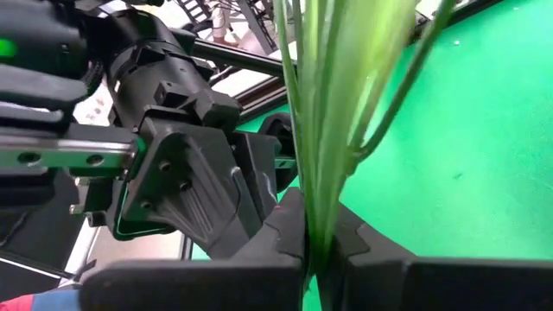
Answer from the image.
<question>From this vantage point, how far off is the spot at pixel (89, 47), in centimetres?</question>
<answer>15.7</answer>
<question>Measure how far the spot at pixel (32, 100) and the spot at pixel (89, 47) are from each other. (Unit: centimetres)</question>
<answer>7.6</answer>
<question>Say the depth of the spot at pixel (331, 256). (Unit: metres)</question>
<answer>0.073</answer>
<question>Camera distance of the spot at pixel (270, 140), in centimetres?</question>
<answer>15.3</answer>
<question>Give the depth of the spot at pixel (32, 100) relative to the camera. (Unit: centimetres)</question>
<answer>9.6</answer>
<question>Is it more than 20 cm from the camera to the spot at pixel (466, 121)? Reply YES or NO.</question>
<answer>YES</answer>
